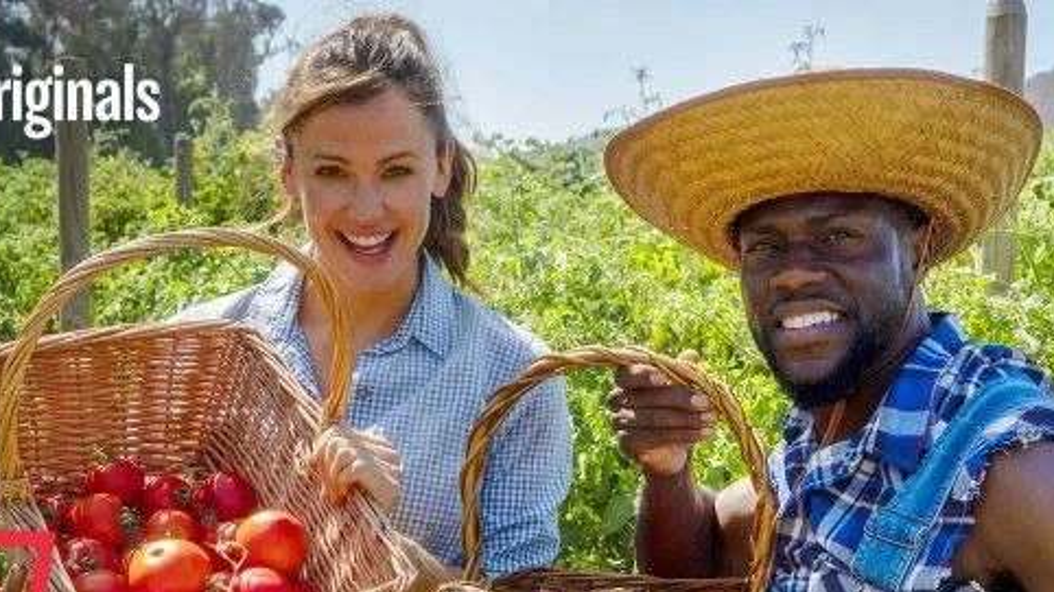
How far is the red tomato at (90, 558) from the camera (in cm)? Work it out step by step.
Endpoints: (61, 558), (117, 554)
Physical size: about 7.2 cm
Size in pixels = sqrt((117 - 61)^2 + (558 - 554)^2) = 56 px
Focal length: about 1600 px
Distance from the camera = focal length * physical size / size in pixels = 1600 * 7.2 / 56 = 205.7 cm
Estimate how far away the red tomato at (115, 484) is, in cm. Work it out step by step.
Endpoints: (84, 482), (145, 482)
Physical size: about 8.4 cm
Size in pixels = 145 - 84 = 61 px
Distance from the camera = focal length * physical size / size in pixels = 1600 * 8.4 / 61 = 220.3 cm
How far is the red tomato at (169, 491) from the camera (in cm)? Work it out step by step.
Endpoints: (141, 493), (191, 493)
Physical size: about 7.0 cm
Size in pixels = 191 - 141 = 50 px
Distance from the camera = focal length * physical size / size in pixels = 1600 * 7.0 / 50 = 224.0 cm
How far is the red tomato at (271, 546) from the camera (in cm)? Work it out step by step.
Endpoints: (233, 539), (309, 539)
Physical size: about 9.5 cm
Size in pixels = 309 - 233 = 76 px
Distance from the camera = focal length * physical size / size in pixels = 1600 * 9.5 / 76 = 200.0 cm
